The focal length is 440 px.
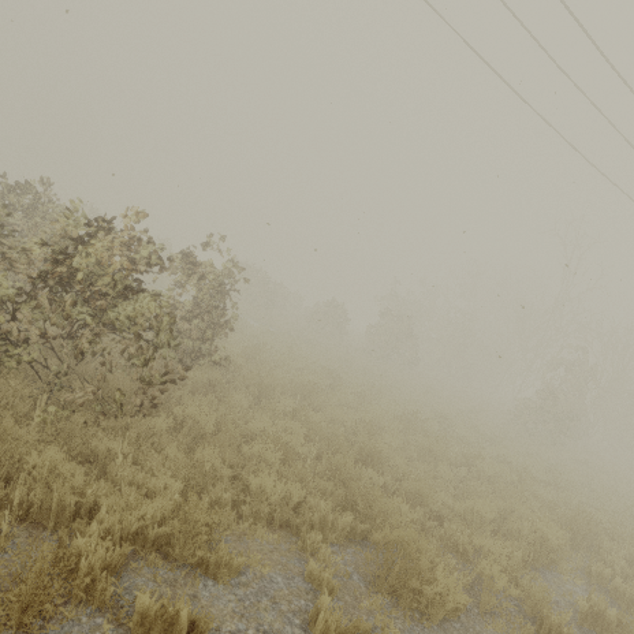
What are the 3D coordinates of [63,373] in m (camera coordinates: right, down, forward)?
(-3.63, 0.82, 6.30)

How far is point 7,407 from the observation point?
15.9 ft

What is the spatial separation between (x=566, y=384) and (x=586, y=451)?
4715 millimetres

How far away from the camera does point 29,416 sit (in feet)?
18.1

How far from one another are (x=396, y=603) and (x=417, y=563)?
51cm

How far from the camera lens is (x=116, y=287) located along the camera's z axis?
5850 mm

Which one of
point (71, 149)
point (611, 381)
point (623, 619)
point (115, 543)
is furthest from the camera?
point (71, 149)

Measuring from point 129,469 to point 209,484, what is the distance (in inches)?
39.9

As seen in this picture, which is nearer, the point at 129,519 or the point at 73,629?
the point at 73,629

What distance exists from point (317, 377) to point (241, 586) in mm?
9246

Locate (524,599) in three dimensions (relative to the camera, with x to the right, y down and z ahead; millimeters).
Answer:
(2790, 3809, 5797)

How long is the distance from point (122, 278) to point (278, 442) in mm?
3311

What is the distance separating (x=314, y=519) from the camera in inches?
214

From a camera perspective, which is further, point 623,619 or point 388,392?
point 388,392

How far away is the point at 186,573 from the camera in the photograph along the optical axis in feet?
13.1

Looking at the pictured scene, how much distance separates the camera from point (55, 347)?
7.37 meters

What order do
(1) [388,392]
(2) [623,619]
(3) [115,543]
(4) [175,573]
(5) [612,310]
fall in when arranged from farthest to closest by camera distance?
(5) [612,310]
(1) [388,392]
(2) [623,619]
(4) [175,573]
(3) [115,543]

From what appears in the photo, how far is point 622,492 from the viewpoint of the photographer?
51.1 ft

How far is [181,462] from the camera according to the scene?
535 cm

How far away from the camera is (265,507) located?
5432 millimetres

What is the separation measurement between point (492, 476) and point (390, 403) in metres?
3.69

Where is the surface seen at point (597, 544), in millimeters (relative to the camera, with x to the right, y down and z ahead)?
(5509, 4474, 8435)
